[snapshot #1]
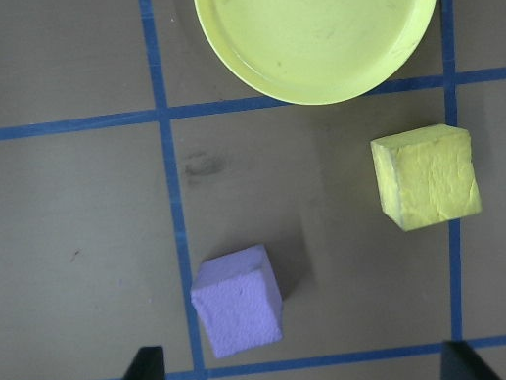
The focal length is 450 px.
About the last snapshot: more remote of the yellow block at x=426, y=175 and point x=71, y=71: Point x=71, y=71
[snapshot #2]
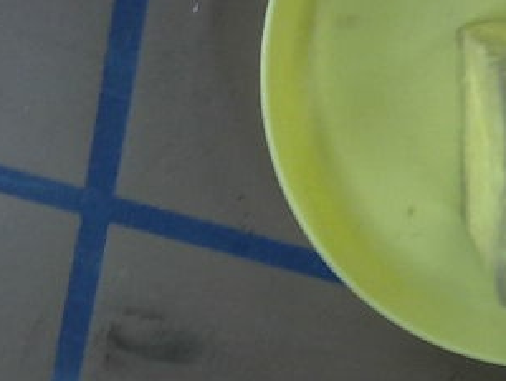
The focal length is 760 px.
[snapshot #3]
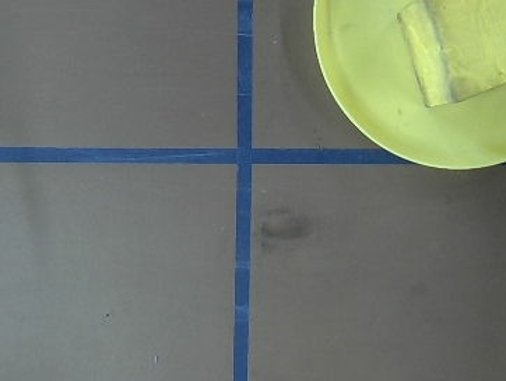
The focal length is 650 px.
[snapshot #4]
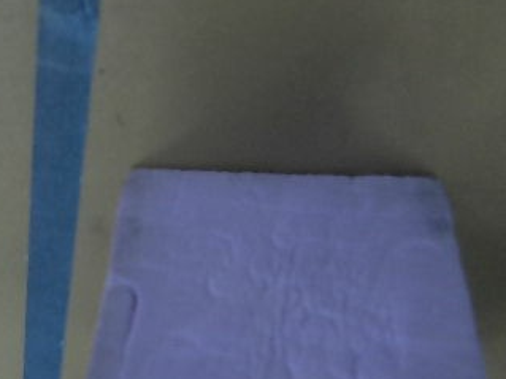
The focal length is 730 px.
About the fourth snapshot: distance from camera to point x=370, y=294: 117 mm
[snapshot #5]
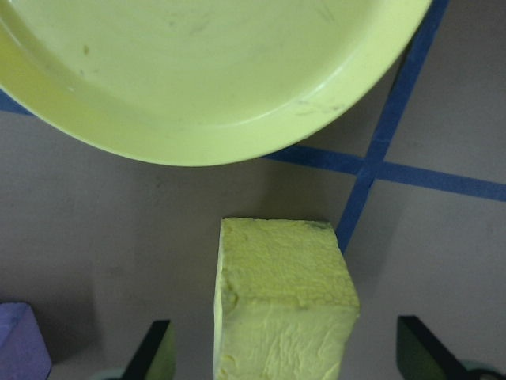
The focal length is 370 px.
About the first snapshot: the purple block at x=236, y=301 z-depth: 339 mm
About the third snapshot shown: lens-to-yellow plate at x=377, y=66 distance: 420 mm
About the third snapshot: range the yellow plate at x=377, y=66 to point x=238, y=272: 160 mm
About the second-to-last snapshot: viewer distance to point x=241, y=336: 109 mm
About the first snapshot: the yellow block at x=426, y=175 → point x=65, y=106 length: 288 mm
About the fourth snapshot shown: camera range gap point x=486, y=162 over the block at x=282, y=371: 33 mm
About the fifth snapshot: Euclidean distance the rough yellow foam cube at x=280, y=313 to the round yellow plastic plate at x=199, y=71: 105 mm
